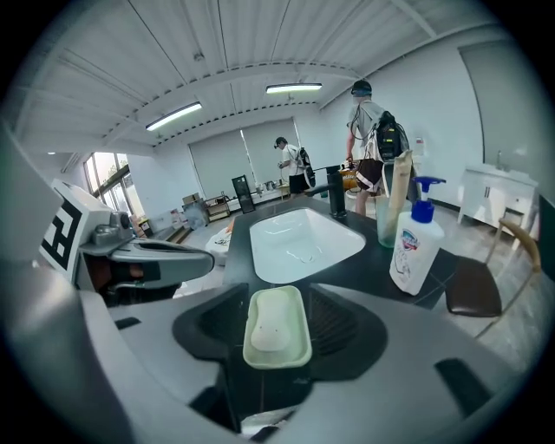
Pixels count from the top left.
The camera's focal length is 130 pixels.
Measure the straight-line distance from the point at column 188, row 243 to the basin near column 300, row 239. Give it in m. As the crow flies, the point at column 188, row 243 to the basin near column 300, row 239 is 3.01 m.
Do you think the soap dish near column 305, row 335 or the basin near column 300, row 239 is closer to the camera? Between the soap dish near column 305, row 335 and the basin near column 300, row 239, the lens is nearest to the soap dish.
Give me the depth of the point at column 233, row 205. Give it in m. In camera coordinates, the point at column 233, row 205 has a depth of 3.89 m.
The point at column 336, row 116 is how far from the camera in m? The point at column 336, row 116 has a depth from the camera of 3.02 m.
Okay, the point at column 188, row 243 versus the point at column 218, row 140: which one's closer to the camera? Of the point at column 188, row 243 and the point at column 218, row 140, the lower depth value goes to the point at column 188, row 243.
